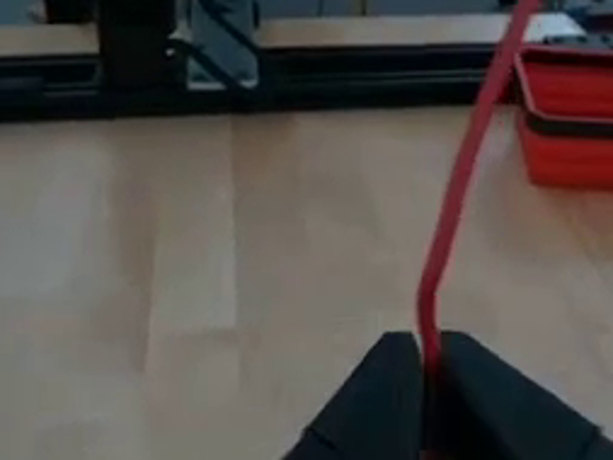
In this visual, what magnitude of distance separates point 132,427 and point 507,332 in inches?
7.11

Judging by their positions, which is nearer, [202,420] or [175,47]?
[202,420]

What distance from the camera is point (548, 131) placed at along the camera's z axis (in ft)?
1.510

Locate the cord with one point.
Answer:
(459, 175)

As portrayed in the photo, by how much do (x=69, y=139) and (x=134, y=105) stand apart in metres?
0.051

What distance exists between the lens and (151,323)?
38.5cm

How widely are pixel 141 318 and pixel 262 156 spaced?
0.163 m

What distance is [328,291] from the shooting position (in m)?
0.406

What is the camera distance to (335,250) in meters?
0.432

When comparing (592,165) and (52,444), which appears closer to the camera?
(52,444)

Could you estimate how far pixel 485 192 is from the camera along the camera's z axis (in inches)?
18.89

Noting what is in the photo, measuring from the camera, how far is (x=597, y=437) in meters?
0.070

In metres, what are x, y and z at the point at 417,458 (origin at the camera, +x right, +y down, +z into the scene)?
(0.010, 0.020, 0.068)

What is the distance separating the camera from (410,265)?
16.63 inches

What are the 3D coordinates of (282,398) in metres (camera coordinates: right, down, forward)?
(-0.010, 0.074, 0.346)

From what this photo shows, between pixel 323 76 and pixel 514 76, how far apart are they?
14.1 cm

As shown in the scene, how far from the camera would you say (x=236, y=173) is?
19.56 inches

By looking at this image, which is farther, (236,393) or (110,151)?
(110,151)
